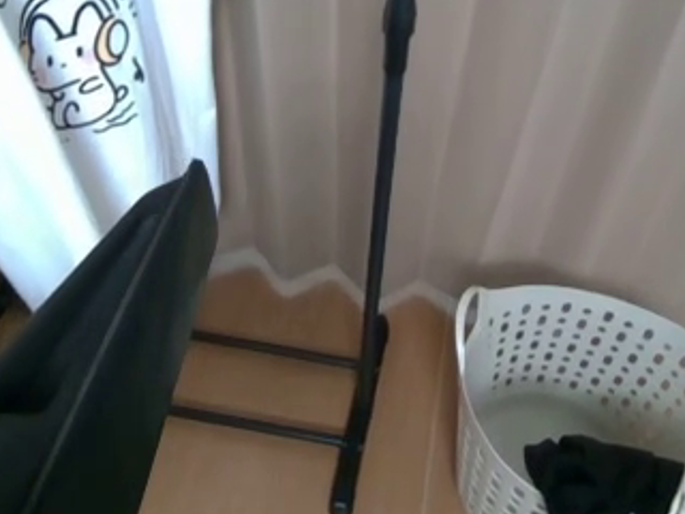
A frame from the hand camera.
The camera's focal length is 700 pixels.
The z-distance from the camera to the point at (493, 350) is 1.16 metres.
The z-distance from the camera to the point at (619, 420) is 1.21 metres.
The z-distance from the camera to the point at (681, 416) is 1.08 metres.
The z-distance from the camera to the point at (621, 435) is 1.22 metres.
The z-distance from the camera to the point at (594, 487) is 0.85 metres.
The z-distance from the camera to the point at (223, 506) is 1.17 metres.
